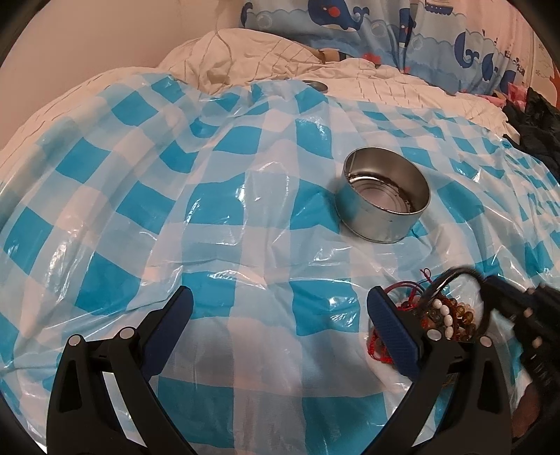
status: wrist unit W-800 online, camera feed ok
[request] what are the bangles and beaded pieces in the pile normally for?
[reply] wearing as jewelry
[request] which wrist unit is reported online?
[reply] The wrist unit reported online is W-800.
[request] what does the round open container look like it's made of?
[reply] It looks like shiny silver-coloured metal.
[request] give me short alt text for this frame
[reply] Gripper near jewelry and a metal container on a checked sheet
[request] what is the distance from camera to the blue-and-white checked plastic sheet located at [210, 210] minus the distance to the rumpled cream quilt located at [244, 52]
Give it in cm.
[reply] Around -41.7 cm
